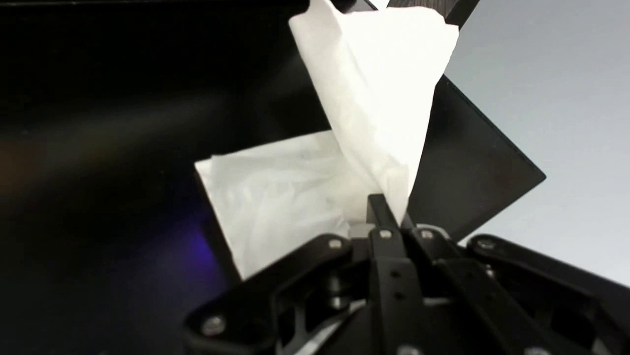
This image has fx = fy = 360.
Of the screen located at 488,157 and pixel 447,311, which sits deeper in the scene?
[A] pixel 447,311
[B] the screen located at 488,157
B
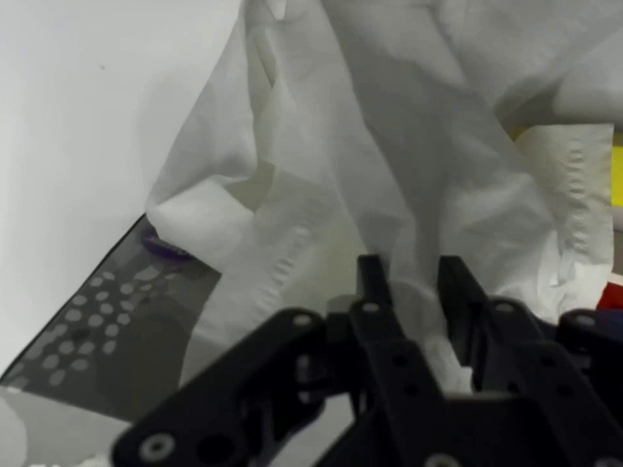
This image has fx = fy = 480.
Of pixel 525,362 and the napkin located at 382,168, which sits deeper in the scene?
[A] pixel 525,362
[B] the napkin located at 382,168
B
